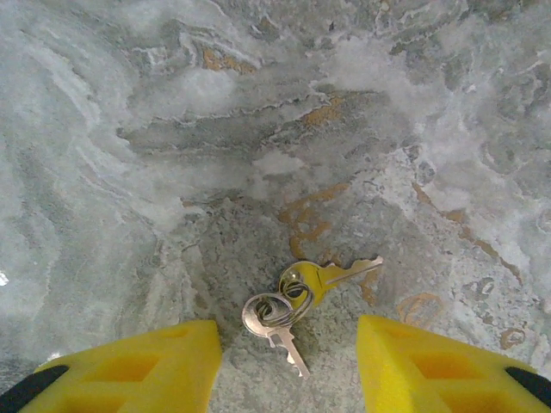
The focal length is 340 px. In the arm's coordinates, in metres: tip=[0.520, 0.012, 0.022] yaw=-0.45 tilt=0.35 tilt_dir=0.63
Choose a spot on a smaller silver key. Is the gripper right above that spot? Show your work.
Smaller silver key: at (289, 348)
Spot straight below the gripper: (283, 331)
Gap right in the picture ≈ 0.002 m
Gap up in the picture ≈ -0.006 m
Picture right, in the arm's axes = (cos(yaw), sin(yaw)) = (cos(-0.45), sin(-0.45)) = (0.900, -0.435)
Picture up, in the arm's axes = (-sin(yaw), cos(yaw)) = (0.435, 0.900)
Move = gap right * picture right + gap up * picture up = 0.002 * (0.900, -0.435) + (-0.006) * (0.435, 0.900) = (-0.001, -0.006) m
Target = tip + move = (0.520, 0.012) + (-0.001, -0.006) = (0.519, 0.006) m
Length of the move = sqrt((-0.001)^2 + (-0.006)^2) = 0.006 m
Lined up (within 0.02 m)? 0.006 < 0.02, so yes
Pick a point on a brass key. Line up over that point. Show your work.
Brass key: at (327, 276)
Spot straight below the gripper: (283, 331)
Gap right in the picture ≈ 0.013 m
Gap up in the picture ≈ 0.015 m
Picture right, in the arm's axes = (cos(yaw), sin(yaw)) = (cos(-0.45), sin(-0.45)) = (0.900, -0.435)
Picture up, in the arm's axes = (-sin(yaw), cos(yaw)) = (0.435, 0.900)
Move = gap right * picture right + gap up * picture up = 0.013 * (0.900, -0.435) + 0.015 * (0.435, 0.900) = (0.018, 0.008) m
Target = tip + move = (0.520, 0.012) + (0.018, 0.008) = (0.538, 0.020) m
Length of the move = sqrt(0.018^2 + 0.008^2) = 0.01970 m
Lined up before moving (within 0.02 m)? 0.01970 < 0.02, so yes
